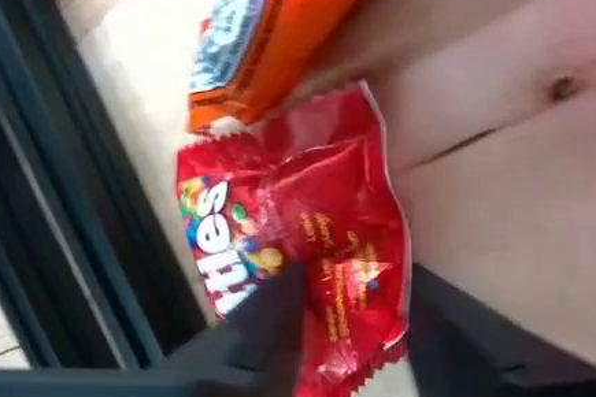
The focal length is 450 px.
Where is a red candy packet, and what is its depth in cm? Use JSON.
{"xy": [314, 251], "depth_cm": 8.8}
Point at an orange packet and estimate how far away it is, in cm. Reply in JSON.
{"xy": [273, 26], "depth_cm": 7.6}
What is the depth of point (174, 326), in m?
0.13
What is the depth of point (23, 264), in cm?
14.2
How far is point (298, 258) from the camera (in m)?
0.09
